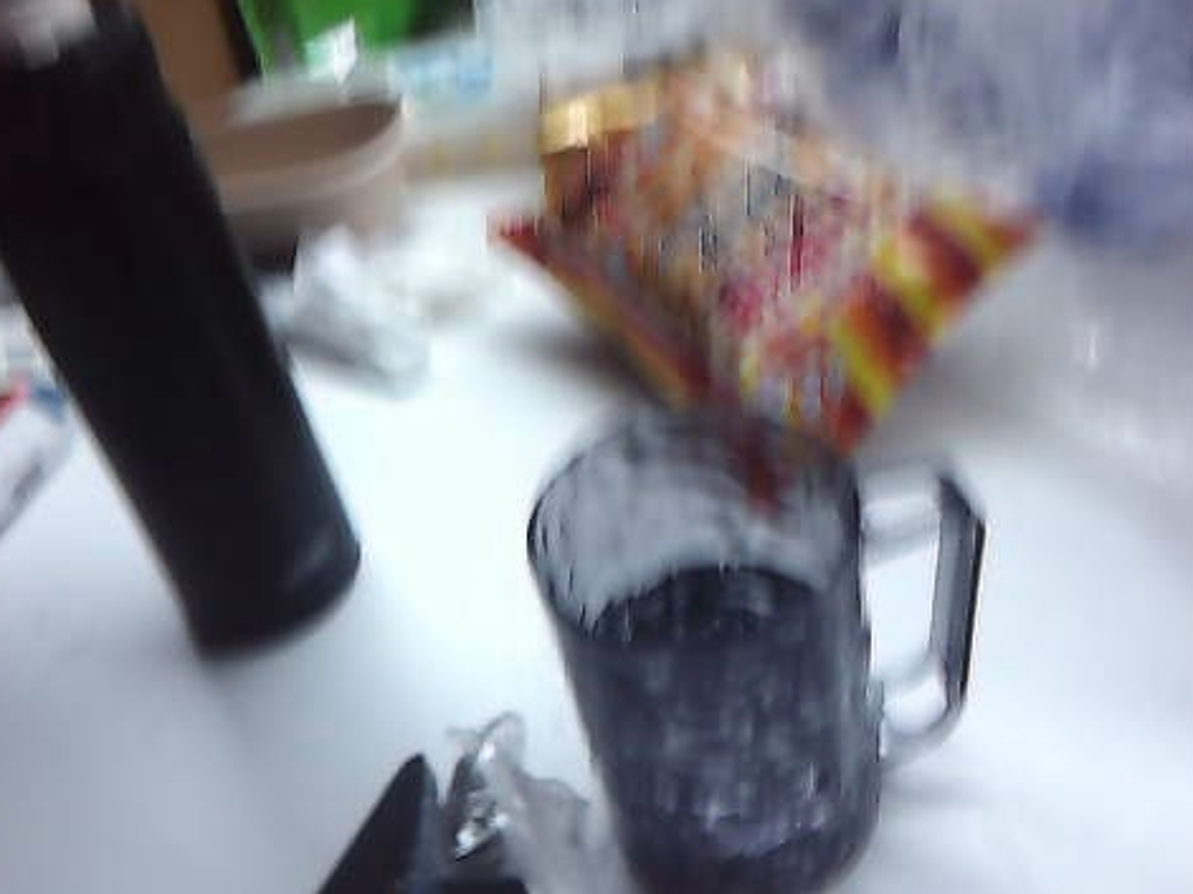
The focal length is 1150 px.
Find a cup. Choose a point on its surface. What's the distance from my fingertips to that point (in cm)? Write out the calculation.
Where the fingertips would meet: pixel (443, 761), depth ~ 9.6 cm
Cup: pixel (697, 545), depth ~ 31.3 cm
Ahead = object depth - fingertip depth = 31.3 - 9.6 = 21.7 cm
Right of the fingertips ~ 4.9 cm
Down from the fingertips ~ 2.6 cm
Total distance = sqrt(ahead**2 + right**2 + down**2) = sqrt(21.7**2 + 4.9**2 + 2.6**2) = 22.4 cm
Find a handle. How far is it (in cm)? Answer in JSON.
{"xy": [938, 672], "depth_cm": 31.3}
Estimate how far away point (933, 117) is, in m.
0.419
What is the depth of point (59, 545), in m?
0.461
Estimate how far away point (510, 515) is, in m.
0.418
